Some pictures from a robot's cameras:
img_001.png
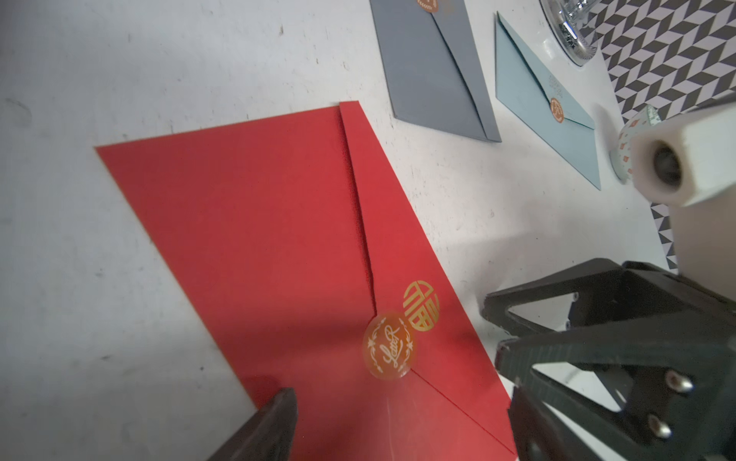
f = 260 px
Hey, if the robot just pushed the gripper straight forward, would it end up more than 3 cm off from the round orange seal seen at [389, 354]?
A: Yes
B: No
B
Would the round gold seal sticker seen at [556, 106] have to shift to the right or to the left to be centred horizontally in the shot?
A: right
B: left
B
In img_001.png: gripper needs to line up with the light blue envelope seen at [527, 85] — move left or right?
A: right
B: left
A
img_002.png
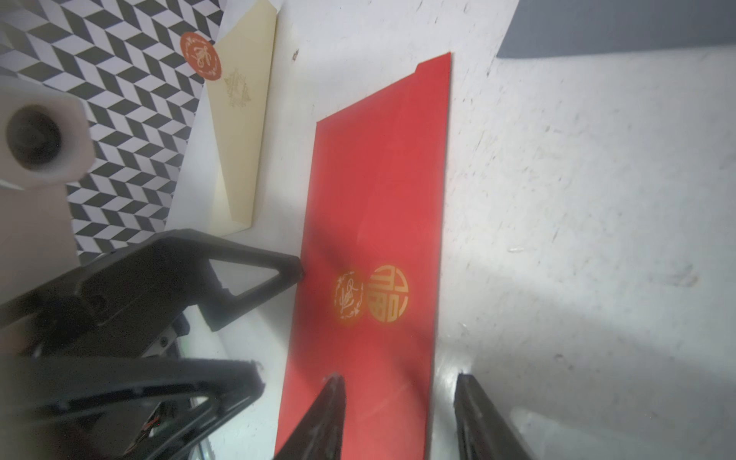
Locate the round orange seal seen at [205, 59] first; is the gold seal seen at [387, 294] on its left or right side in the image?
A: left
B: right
B
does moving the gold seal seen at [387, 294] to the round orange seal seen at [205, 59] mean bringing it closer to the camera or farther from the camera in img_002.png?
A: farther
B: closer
A
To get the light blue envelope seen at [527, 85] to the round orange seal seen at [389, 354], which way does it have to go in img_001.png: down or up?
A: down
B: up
A
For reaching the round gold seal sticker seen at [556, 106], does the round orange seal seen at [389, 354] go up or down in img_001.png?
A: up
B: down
A
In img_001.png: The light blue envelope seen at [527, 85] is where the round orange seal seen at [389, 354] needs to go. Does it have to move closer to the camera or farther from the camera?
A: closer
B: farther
B
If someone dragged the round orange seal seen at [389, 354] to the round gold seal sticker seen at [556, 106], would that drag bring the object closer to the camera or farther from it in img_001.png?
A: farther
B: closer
A
